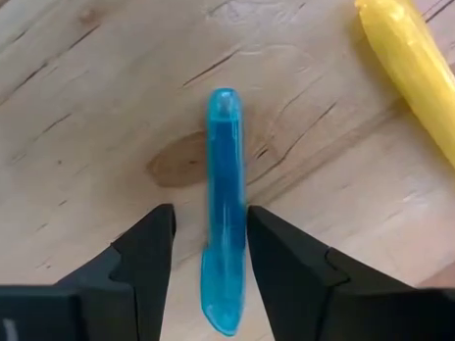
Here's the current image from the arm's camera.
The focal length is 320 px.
If the gripper were to line up with the yellow marker seen at (413, 61), would it shift left or right?
Answer: My answer: right.
